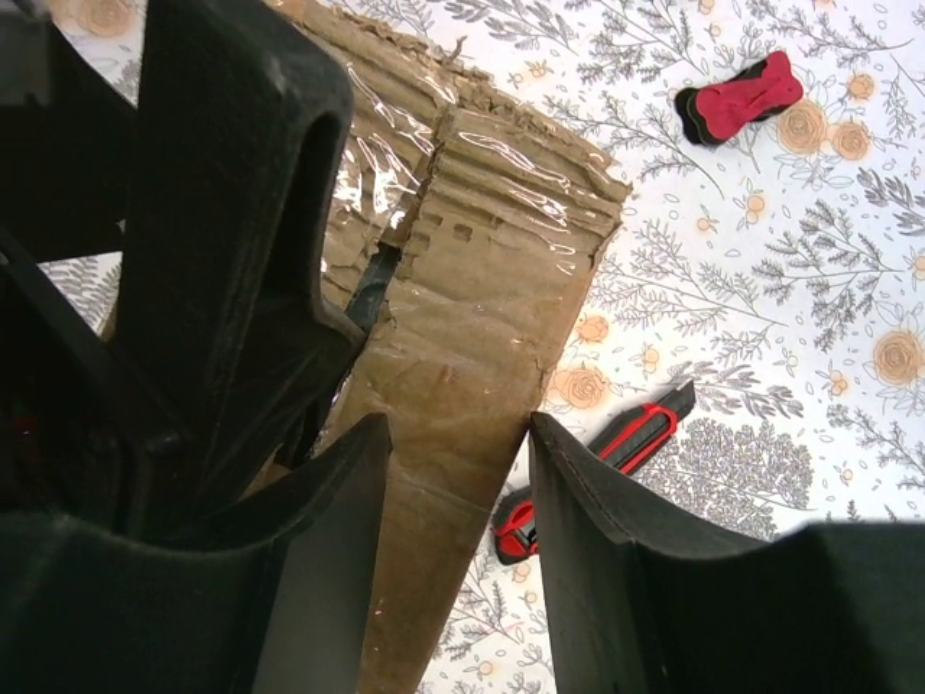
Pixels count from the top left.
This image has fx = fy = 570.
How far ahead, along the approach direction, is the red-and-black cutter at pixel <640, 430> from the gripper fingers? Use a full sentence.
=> Counting only the direction the gripper points, the red-and-black cutter at pixel <640, 430> is ahead of the jaw tips by 11.7 cm.
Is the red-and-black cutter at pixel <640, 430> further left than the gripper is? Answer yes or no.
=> no
